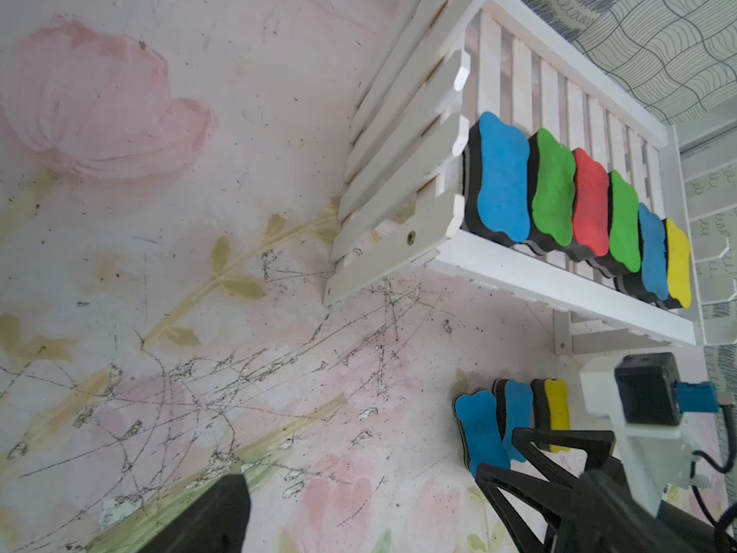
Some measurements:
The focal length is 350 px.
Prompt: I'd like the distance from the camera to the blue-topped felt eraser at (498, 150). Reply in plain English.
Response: The camera's distance to the blue-topped felt eraser at (498, 150) comes out to 7.7 in.

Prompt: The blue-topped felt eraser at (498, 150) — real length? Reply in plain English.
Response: The object referred to as the blue-topped felt eraser at (498, 150) is roughly 2.8 in long.

